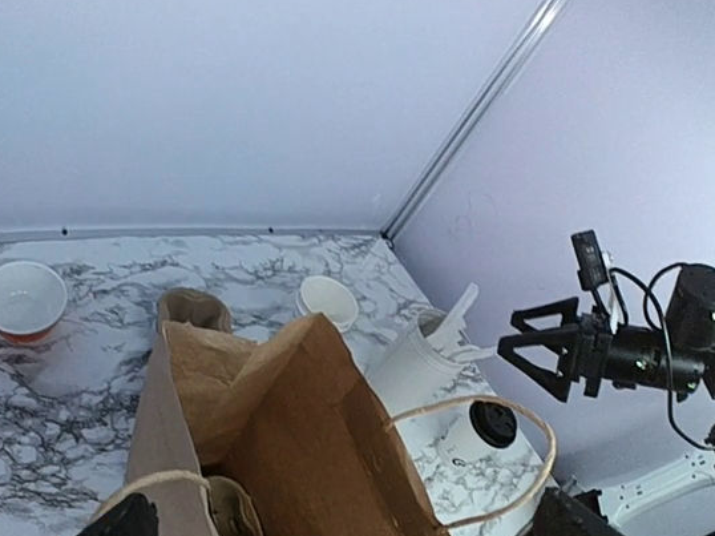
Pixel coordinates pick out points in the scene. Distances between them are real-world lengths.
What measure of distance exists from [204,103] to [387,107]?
14.17 inches

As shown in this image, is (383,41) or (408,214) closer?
(383,41)

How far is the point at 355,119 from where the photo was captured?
81.1 centimetres

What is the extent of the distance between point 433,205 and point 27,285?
0.864 meters

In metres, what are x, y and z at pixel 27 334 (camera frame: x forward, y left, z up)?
(0.413, 0.377, -0.072)

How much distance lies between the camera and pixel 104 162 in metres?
0.593

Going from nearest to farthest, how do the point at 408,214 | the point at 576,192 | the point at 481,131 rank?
the point at 576,192, the point at 481,131, the point at 408,214

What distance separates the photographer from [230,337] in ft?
0.858

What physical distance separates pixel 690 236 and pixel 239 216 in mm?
840

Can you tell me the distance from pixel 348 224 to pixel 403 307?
0.253 metres

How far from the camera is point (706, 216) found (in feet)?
2.035

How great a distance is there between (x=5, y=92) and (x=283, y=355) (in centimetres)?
50.4

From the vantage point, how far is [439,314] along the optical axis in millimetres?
685

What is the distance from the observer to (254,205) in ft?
2.765

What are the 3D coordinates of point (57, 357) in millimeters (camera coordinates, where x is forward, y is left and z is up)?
(470, 377, -109)

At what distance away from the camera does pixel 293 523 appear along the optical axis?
34.9 centimetres

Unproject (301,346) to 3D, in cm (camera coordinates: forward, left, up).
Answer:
(31.9, 4.1, -5.6)

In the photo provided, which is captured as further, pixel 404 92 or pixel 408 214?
pixel 408 214

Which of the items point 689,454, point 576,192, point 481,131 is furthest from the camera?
point 481,131

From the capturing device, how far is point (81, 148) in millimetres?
553

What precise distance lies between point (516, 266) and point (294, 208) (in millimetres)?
478

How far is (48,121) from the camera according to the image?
49.2cm
